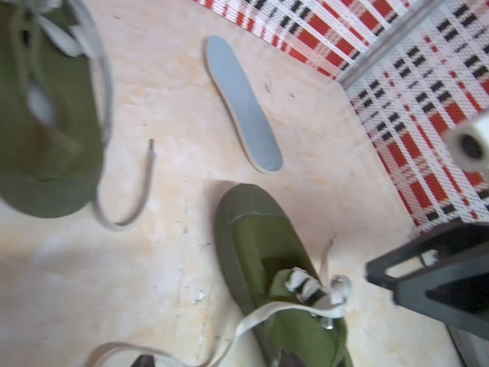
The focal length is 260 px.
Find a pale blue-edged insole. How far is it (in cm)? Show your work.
Position in the image: (226, 71)
Opposite edges: (211, 36), (273, 172)
Span in pixels = sqrt((273 - 211)^2 + (172 - 36)^2) = 149 px
Actual span: about 23.3 cm
Distance = focal length * actual span / span in pixels = 260 * 23.3 / 149 = 40.7 cm
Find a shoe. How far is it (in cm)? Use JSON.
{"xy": [265, 264], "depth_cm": 23.4}
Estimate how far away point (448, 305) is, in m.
0.159
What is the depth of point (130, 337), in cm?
18.7
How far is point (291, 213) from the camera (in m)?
0.357
